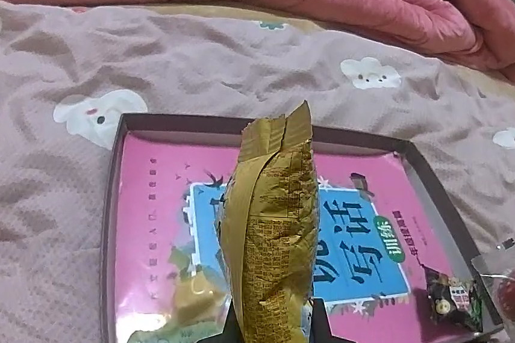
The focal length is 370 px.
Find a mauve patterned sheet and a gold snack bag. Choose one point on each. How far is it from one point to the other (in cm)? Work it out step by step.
Mauve patterned sheet: pixel (9, 310), depth: about 17.9 cm
Gold snack bag: pixel (270, 217), depth: about 8.7 cm
Offset in the image plane: about 17.6 cm
Depth offset = 17.9 - 8.7 = 9.2 cm
Straight-line distance = sqrt(offset in the image plane^2 + depth offset^2) = sqrt(17.6^2 + 9.2^2) = 19.9 cm
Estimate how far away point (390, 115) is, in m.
0.427
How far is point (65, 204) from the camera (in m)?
0.239
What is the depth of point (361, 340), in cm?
24.7
